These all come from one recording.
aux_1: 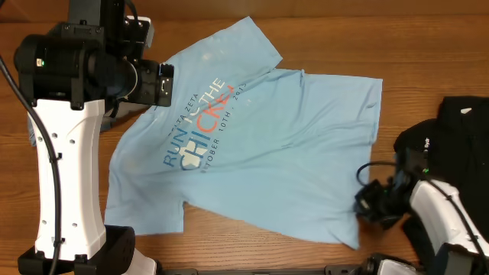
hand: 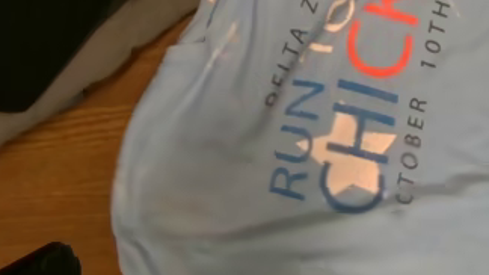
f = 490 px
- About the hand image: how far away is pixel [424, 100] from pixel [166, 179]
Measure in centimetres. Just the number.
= 23.9
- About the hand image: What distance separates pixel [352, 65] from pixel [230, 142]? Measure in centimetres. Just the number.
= 12.7
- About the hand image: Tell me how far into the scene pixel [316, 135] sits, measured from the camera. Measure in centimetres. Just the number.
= 43.1
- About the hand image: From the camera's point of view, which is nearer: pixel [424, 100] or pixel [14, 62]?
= pixel [14, 62]
